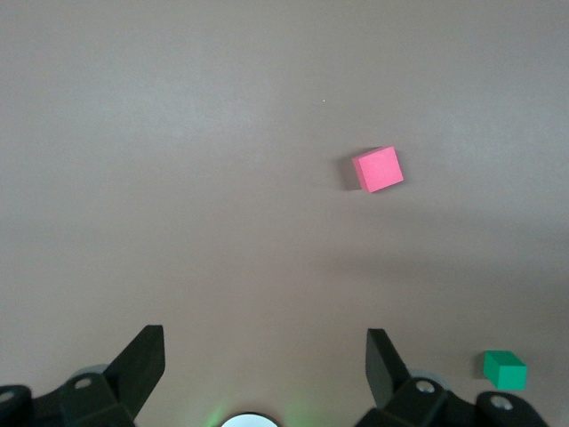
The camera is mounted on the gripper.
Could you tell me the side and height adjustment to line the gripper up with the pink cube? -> right: 0.158 meters, up: 0.106 meters
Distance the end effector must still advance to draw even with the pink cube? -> ~0.407 meters
